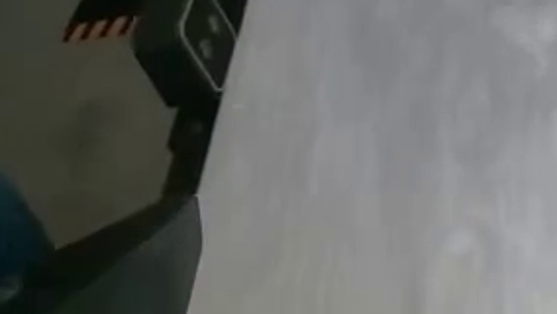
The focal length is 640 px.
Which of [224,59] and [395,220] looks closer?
[395,220]

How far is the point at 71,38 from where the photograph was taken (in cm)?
187.6

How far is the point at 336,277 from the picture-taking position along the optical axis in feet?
0.776

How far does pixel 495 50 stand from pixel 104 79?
60.22 inches

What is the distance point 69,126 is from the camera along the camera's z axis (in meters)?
1.623

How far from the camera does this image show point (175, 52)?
28.7 centimetres

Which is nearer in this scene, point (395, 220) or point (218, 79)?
point (395, 220)

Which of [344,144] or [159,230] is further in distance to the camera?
[344,144]

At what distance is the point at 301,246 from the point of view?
250 mm

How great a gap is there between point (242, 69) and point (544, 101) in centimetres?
14.7

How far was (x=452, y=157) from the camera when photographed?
0.253 m

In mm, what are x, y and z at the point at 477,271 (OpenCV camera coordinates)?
(71, 41, 221)

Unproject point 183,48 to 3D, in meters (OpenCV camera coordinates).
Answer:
(-0.041, -0.048, 0.287)

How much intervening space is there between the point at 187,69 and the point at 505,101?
0.143m

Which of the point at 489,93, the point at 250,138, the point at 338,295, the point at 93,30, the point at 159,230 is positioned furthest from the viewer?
the point at 93,30

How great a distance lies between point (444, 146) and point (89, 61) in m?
1.636

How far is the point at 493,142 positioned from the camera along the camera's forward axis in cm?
25.2

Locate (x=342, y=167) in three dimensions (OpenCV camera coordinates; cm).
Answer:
(2.7, 0.4, 26.7)

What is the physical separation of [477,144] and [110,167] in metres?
1.305

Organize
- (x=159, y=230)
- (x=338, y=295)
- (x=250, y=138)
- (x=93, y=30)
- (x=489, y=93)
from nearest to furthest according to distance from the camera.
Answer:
(x=159, y=230), (x=338, y=295), (x=489, y=93), (x=250, y=138), (x=93, y=30)

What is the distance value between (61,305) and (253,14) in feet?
0.956

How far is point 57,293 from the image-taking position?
7.4 centimetres

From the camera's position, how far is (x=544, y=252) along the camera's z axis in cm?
21.7
